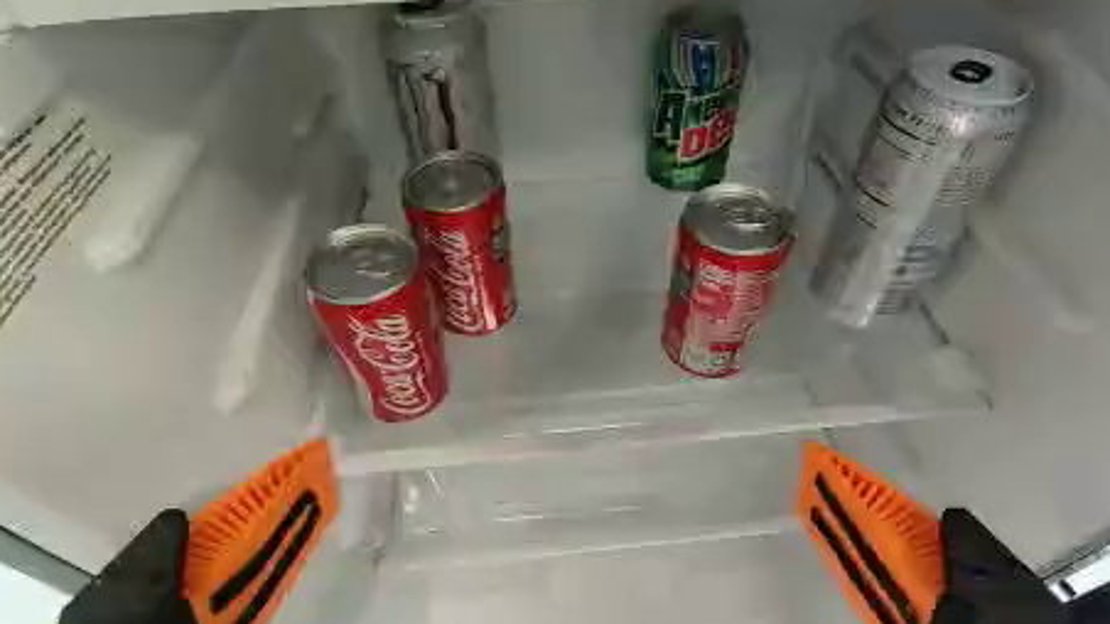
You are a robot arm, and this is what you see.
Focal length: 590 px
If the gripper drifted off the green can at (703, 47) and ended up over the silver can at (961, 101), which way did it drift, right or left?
right

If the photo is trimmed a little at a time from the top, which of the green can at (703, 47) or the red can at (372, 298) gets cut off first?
the green can

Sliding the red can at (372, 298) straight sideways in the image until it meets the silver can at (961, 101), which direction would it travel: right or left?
right

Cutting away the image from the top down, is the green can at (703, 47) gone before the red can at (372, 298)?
yes

